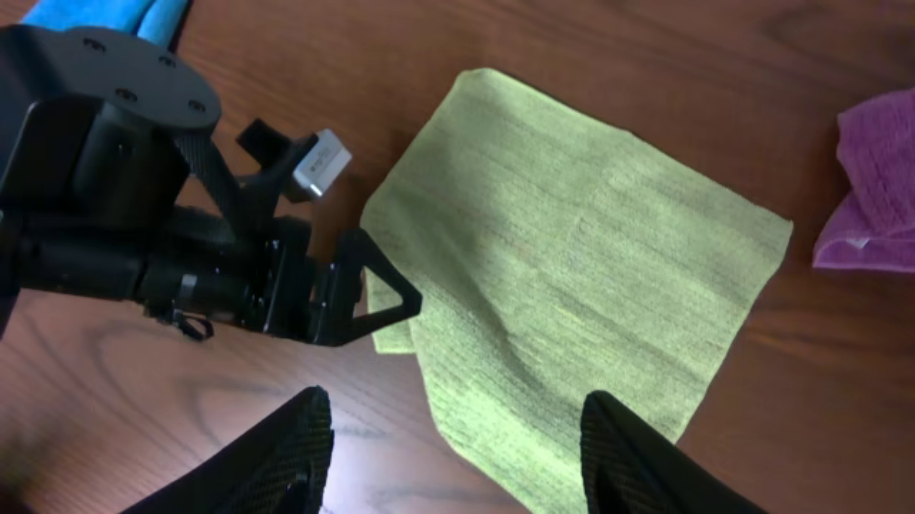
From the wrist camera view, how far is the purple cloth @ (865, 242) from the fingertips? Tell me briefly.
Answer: Something like 38.8 centimetres.
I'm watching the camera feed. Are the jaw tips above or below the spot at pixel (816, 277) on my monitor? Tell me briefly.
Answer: The jaw tips appear below the spot at pixel (816, 277) in the image.
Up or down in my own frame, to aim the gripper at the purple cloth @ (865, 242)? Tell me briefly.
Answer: Move the gripper down.
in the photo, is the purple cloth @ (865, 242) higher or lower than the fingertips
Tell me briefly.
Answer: In the photo, the purple cloth @ (865, 242) appears higher than the fingertips.
